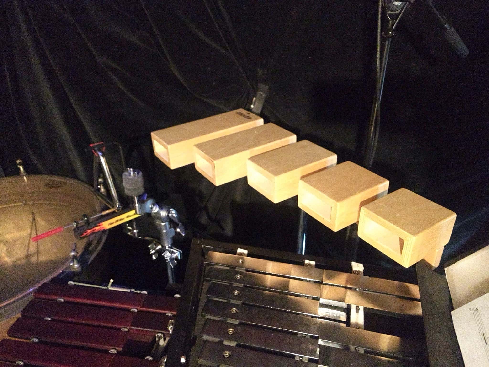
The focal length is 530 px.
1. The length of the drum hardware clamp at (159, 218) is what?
Around 22.3 centimetres
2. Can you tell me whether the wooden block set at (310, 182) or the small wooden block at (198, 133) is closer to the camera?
The wooden block set
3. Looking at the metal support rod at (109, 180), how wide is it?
Around 1.1 centimetres
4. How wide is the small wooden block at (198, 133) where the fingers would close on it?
Around 7.2 centimetres
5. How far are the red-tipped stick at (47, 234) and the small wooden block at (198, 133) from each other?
Around 33.4 centimetres
